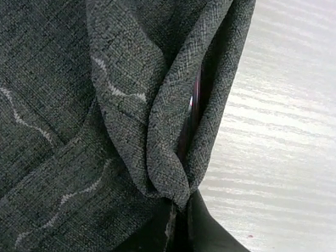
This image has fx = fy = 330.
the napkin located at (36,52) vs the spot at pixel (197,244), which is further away napkin located at (36,52)
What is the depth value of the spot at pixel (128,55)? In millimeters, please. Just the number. 135
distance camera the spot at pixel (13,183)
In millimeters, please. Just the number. 140
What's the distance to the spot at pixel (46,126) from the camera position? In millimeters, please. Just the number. 143
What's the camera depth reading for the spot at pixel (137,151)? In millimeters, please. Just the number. 135
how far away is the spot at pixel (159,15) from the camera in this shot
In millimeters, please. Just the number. 152
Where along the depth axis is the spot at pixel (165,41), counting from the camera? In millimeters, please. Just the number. 150
